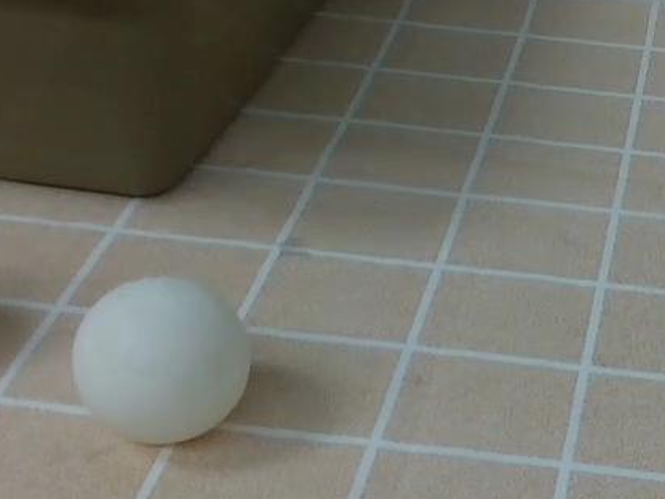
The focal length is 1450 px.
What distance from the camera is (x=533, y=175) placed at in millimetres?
465

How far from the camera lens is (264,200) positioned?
0.457 m

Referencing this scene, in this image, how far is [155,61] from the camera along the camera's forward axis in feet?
1.368

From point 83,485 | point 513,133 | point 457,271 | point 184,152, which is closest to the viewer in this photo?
point 83,485

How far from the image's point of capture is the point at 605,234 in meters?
0.434

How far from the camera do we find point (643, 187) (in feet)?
1.493

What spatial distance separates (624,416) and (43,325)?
0.515 feet

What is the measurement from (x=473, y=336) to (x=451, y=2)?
0.217 metres

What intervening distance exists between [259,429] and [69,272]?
9.0 centimetres

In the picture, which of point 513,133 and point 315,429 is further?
point 513,133

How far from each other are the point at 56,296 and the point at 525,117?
0.556ft

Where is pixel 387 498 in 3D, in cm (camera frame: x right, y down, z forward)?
(1.3, 5.9, 34.3)

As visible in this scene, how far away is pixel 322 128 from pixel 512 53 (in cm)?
8.8

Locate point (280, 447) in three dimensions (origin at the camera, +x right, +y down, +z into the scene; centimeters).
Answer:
(-1.3, 4.8, 36.1)

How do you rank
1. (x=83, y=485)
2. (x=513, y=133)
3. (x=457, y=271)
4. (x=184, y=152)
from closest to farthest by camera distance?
1. (x=83, y=485)
2. (x=457, y=271)
3. (x=184, y=152)
4. (x=513, y=133)

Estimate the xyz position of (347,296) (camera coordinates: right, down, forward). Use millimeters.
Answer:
(4, 13, 412)

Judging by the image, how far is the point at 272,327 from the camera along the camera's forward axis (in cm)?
40.2

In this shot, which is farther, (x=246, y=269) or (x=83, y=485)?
(x=246, y=269)

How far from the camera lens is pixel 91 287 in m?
0.422

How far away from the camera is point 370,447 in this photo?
1.178ft

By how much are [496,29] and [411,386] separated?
21.5 centimetres

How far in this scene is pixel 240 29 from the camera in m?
0.460

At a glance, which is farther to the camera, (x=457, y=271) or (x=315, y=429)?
(x=457, y=271)
